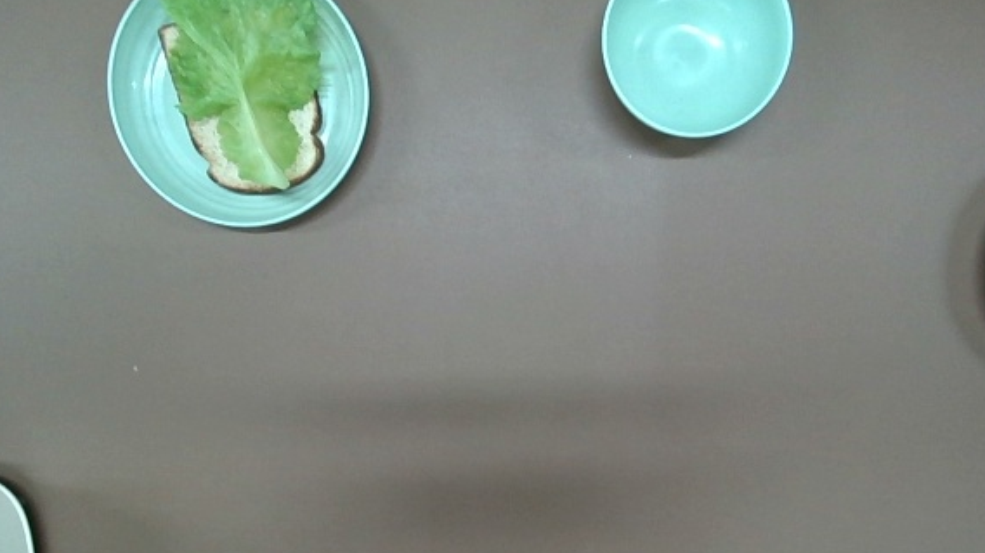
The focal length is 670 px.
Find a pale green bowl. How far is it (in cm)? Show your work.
Location: (699, 21)
Edge pixels: (602, 38), (791, 38)
Size in the image = 791 − 602 = 189 px
Physical size ≈ 13.4 cm
Distance = focal length × physical size ÷ size in the image = 670 × 13.4 ÷ 189 = 47.5 cm
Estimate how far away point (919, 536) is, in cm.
58.0
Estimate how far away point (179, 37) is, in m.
0.503
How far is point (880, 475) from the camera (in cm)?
57.2
